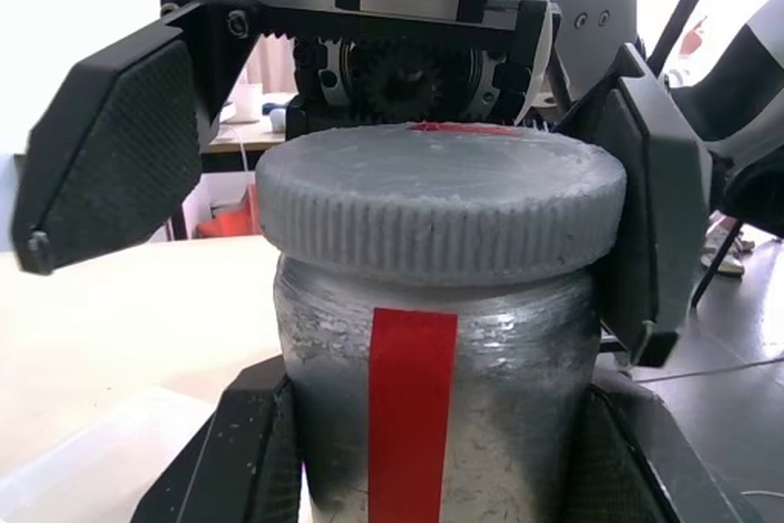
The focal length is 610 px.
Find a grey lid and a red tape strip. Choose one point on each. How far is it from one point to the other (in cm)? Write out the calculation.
Grey lid: pixel (401, 203), depth: about 6.2 cm
Red tape strip: pixel (415, 344), depth: about 6.8 cm
Offset in the image plane: about 1.5 cm
Depth offset = 6.8 - 6.2 = 0.6 cm
Distance = sqrt(offset in the image plane^2 + depth offset^2) = sqrt(1.5^2 + 0.6^2) = 1.6 cm
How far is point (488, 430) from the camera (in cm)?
7.3
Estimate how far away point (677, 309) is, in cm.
6.3
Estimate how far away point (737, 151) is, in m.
0.281
